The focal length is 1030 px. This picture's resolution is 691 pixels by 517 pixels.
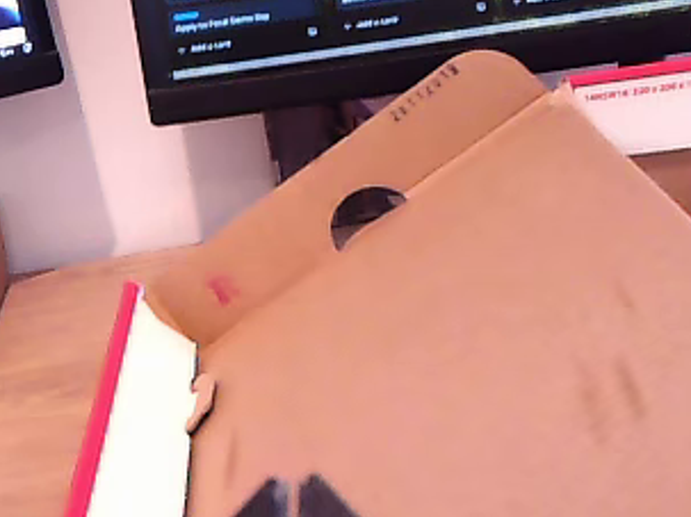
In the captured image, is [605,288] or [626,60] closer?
[605,288]

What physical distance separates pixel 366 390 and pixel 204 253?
173 millimetres

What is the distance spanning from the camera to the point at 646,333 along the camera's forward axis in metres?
0.273

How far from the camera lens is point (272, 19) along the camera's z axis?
49.7 centimetres

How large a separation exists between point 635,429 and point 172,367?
9.67 inches

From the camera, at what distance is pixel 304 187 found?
49.1 centimetres

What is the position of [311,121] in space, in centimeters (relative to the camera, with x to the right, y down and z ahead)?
(-2.0, -7.9, 59.9)

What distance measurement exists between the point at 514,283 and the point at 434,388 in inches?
1.88

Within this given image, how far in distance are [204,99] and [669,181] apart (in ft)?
0.725

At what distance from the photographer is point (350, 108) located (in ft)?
1.911

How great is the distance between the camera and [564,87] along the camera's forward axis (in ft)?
1.495

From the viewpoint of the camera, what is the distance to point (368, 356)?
0.370 metres

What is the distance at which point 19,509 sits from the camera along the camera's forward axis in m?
0.408

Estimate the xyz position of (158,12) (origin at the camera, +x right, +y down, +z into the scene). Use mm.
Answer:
(-89, -118, 492)

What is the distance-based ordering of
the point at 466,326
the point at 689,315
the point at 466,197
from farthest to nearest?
the point at 466,197
the point at 466,326
the point at 689,315

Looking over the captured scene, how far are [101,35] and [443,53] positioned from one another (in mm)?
212

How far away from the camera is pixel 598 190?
357mm

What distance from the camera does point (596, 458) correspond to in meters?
0.246

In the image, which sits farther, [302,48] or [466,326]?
[302,48]

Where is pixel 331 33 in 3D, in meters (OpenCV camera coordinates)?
(-0.007, -0.109, 0.501)

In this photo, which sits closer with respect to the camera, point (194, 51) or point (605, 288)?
point (605, 288)

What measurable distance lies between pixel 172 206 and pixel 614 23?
0.934 ft

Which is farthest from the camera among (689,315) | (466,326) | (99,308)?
(99,308)
